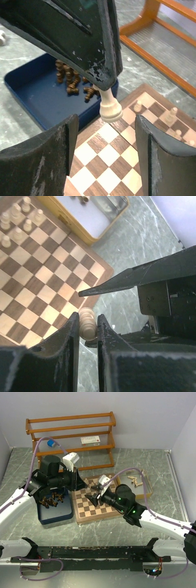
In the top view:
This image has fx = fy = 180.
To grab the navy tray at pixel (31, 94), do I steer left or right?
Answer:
Left, that's it.
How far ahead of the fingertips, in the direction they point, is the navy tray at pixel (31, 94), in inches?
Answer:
It's 7.5 in.
